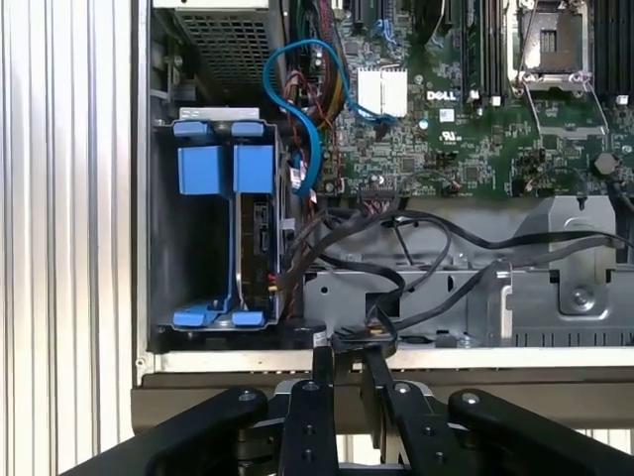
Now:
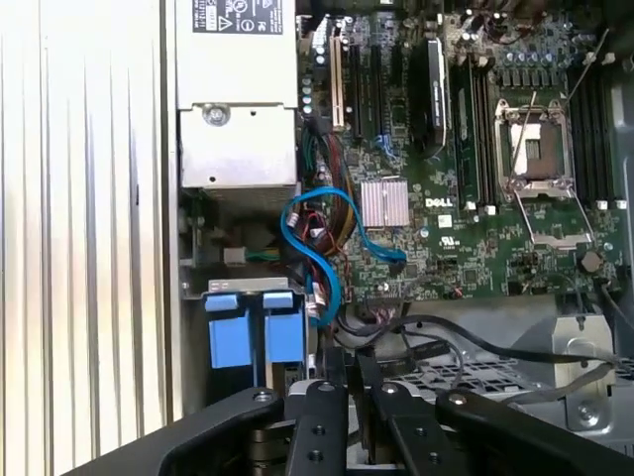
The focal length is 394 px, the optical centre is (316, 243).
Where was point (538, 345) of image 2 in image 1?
[535, 228]
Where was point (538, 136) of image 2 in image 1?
[555, 26]
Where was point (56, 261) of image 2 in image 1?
[59, 146]
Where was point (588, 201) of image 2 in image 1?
[607, 97]
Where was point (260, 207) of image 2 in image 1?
[246, 71]
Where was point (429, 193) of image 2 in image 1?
[431, 86]
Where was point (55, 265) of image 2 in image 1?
[58, 149]
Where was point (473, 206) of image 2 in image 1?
[476, 95]
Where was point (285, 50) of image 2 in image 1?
out of view
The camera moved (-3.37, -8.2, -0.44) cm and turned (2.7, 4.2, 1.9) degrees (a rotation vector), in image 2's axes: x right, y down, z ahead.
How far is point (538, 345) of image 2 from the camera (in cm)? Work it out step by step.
Same point in image 1: (535, 228)
Lens distortion: small
With the camera's turn undone = (535, 228) rotated by (-2.7, -4.2, -1.9) degrees = (498, 240)
Parallax in y = 240 - 345 = -105 px
Pixels from centre = 240 - 243 = -3 px
Depth = (focal length · move down - pixels from centre · move ahead) / parallax = (394 · (-8.2) - (-3) · (-0.44)) / (-105) = (-3230.8 - 1.32) / (-105) = -3232.12 / (-105) = 30.8 cm
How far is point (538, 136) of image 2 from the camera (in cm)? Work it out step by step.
Same point in image 1: (555, 26)
Lens distortion: small
With the camera's turn undone = (555, 26) rotated by (-2.7, -4.2, -1.9) degrees = (506, 51)
Parallax in y = 51 - 136 = -85 px
Pixels from centre = 51 - 243 = -192 px
Depth = (focal length · move down - pixels from centre · move ahead) / parallax = (394 · (-8.2) - (-192) · (-0.44)) / (-85) = (-3230.8 - 84.48) / (-85) = -3315.28 / (-85) = 39.0 cm
